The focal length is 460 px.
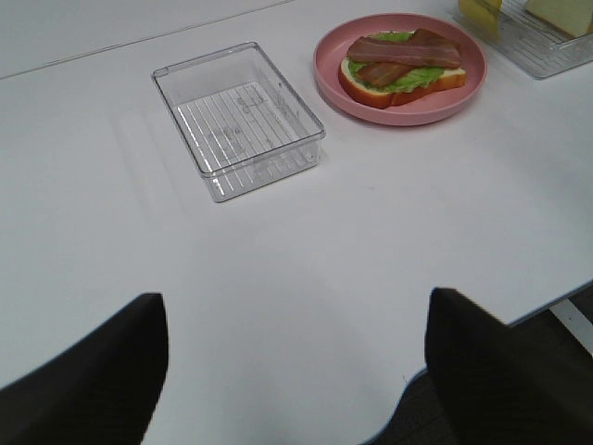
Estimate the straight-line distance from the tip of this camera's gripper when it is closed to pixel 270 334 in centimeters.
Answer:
26.5

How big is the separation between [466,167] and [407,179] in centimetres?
6.6

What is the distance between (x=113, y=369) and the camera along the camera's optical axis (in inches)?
3.46

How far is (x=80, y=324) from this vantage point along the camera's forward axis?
1.267 feet

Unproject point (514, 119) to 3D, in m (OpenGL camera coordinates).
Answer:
(0.254, 0.096, -0.532)

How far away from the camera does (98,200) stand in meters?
0.475

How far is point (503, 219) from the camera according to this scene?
1.444 feet

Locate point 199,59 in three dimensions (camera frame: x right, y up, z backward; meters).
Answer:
(-0.113, 0.169, -0.546)

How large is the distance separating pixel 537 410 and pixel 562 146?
0.506 m

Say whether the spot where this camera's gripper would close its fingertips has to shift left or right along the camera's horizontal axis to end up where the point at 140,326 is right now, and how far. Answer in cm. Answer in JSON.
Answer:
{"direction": "left", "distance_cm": 3.4}

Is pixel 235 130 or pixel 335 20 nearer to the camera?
pixel 235 130

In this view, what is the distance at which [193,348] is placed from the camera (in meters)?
0.369

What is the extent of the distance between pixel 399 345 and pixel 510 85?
14.88 inches

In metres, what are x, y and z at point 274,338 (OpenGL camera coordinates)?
(-0.016, -0.111, -0.371)

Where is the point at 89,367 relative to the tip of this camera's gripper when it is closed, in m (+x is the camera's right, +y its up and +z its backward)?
(-0.036, 0.003, 0.039)

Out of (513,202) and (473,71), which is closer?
(513,202)

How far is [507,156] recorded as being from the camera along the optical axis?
49.4 cm

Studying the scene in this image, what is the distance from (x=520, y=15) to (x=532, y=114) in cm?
22.2

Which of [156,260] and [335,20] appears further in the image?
[335,20]

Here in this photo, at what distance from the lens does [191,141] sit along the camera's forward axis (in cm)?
52.7

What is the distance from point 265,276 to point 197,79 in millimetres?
280

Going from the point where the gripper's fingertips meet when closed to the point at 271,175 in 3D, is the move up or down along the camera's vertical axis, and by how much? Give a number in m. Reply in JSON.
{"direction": "up", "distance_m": 0.059}

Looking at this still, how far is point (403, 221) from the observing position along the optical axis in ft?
1.456

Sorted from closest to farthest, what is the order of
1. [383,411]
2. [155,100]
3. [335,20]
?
1. [383,411]
2. [155,100]
3. [335,20]

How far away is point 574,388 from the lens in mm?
73

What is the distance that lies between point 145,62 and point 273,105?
20.6 centimetres

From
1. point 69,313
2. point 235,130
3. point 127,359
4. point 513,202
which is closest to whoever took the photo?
point 127,359
